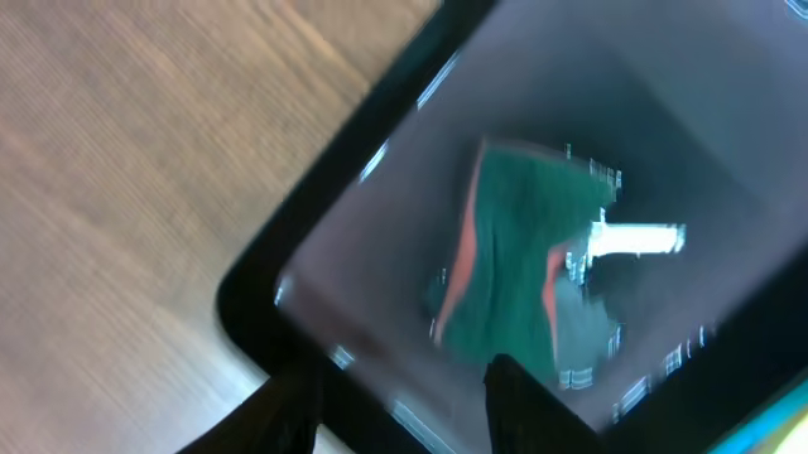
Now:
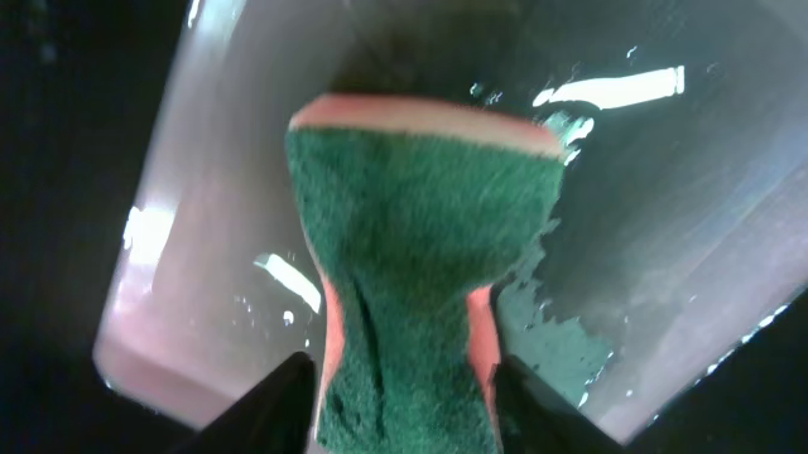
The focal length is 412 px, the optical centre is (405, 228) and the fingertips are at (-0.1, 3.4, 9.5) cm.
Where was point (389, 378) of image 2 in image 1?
[503, 291]
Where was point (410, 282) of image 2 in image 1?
[532, 230]
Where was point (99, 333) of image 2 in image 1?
[289, 259]
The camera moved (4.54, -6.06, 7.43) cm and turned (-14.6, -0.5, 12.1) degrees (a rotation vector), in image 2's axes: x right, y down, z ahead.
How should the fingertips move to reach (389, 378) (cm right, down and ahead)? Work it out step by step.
Match in image 1: (503, 291)
Lens distortion: small
With the camera's turn undone = (503, 291) rotated by (14.6, 0.5, -12.1) degrees = (507, 164)
Shift in y = 164 - 378 = -214 px
Pixels from centre = 164 - 228 = -64 px
Depth = (focal length * move down - pixels from centre * move ahead) / shift = (412 * (-6.06) - (-64) * 7.43) / (-214) = (-2496.72 - (-475.52)) / (-214) = -2021.2 / (-214) = 9.4 cm
Right of the camera = (x - centre x) * depth / focal length = (389 - 405) * 9.4 / 412 = -0.4 cm
Down from the camera = (y - centre y) * depth / focal length = (378 - 228) * 9.4 / 412 = 3.4 cm
Offset = (right, down, depth) - fingertips = (-0.4, 3.4, 9.4) - (-0.1, 3.4, 9.5) = (-0.3, 0.0, -0.1) cm
Between the fingers? yes
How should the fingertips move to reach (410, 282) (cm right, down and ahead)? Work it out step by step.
Match in image 1: (532, 230)
Lens distortion: small
With the camera's turn undone = (532, 230) rotated by (14.6, 0.5, -12.1) degrees = (527, 95)
Shift in y = 95 - 282 = -187 px
Pixels from centre = 95 - 228 = -133 px
Depth = (focal length * move down - pixels from centre * move ahead) / shift = (412 * (-6.06) - (-133) * 7.43) / (-187) = (-2496.72 - (-988.19)) / (-187) = -1508.53 / (-187) = 8.1 cm
Right of the camera = (x - centre x) * depth / focal length = (410 - 405) * 8.1 / 412 = 0.1 cm
Down from the camera = (y - centre y) * depth / focal length = (282 - 228) * 8.1 / 412 = 1.1 cm
Offset = (right, down, depth) - fingertips = (0.1, 1.1, 8.1) - (-0.1, 3.4, 9.5) = (0.2, -2.3, -1.4) cm
Between the fingers? no
